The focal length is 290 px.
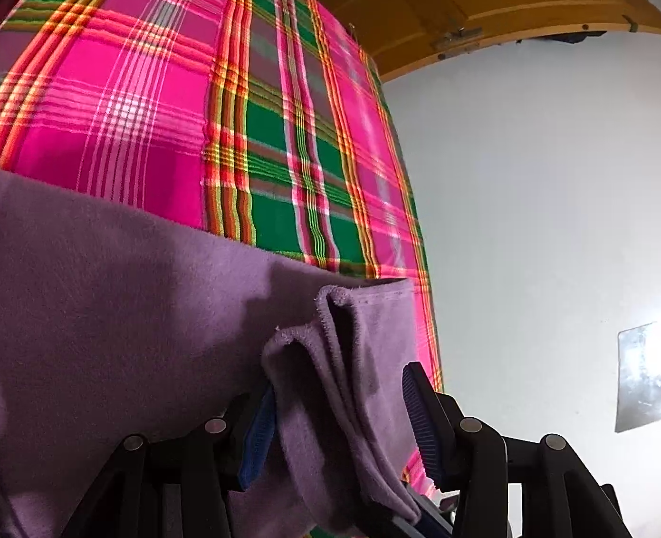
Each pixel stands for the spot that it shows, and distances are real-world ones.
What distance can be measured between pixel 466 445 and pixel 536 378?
0.993m

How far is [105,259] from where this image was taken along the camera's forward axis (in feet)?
0.250

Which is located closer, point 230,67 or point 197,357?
point 197,357

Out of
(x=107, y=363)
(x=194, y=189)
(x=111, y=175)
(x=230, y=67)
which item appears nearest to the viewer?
(x=107, y=363)

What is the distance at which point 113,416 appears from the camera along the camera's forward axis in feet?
0.222

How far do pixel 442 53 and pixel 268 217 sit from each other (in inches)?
37.25

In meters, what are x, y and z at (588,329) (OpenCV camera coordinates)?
(0.829, 0.177, 0.657)

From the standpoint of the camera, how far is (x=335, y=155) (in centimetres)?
25.1

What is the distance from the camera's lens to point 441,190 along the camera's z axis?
38.46 inches

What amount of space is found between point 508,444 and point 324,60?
1.255ft

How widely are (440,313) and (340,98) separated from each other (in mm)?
852

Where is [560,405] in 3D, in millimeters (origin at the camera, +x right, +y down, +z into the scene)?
(778, 449, 684)

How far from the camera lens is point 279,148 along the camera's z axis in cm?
18.8

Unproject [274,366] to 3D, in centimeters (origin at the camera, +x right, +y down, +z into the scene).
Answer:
(-2.2, 3.7, 10.5)

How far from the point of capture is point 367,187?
291mm

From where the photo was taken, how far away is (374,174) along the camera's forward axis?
314 millimetres

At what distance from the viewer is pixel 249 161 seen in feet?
0.534

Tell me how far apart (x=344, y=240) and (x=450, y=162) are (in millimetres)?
914

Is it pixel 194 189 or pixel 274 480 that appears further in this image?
pixel 194 189

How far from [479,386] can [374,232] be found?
876 mm

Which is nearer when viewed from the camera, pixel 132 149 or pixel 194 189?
pixel 132 149

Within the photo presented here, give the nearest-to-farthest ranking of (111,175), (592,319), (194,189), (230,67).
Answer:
1. (111,175)
2. (194,189)
3. (230,67)
4. (592,319)

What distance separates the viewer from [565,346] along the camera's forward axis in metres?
0.703
